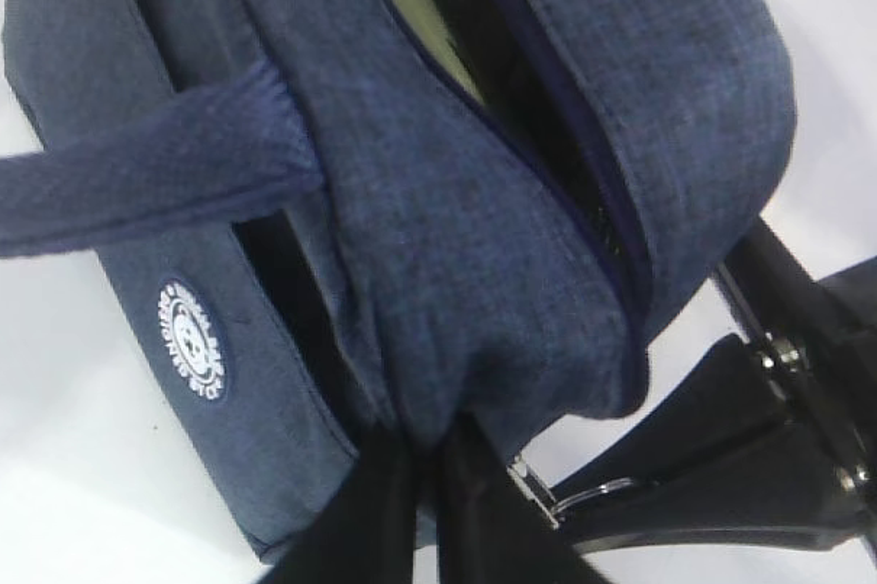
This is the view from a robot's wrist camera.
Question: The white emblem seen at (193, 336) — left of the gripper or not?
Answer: Yes.

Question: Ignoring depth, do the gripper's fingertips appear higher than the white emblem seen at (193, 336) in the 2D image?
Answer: No.

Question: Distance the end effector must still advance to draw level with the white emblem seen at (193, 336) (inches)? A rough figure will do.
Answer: 1 inch.

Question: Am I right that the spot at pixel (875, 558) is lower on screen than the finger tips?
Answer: Yes.

